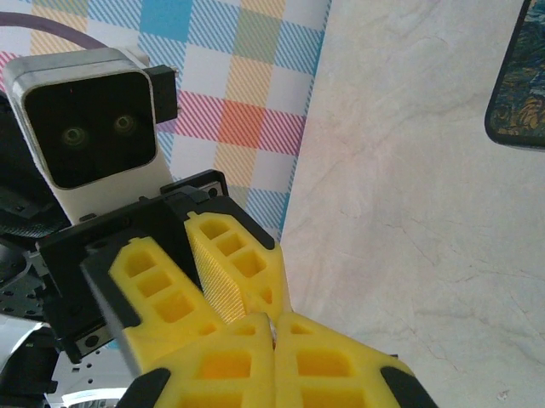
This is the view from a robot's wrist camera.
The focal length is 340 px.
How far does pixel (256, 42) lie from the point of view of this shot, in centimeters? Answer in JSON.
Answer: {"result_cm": 66.7}
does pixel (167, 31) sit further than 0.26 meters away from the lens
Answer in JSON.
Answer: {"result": true}
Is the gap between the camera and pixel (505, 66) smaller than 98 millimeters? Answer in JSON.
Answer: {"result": false}
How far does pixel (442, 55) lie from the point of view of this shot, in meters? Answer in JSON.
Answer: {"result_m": 0.322}
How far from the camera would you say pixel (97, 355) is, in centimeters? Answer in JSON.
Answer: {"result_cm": 41.8}
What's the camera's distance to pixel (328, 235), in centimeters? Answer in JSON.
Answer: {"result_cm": 51.0}
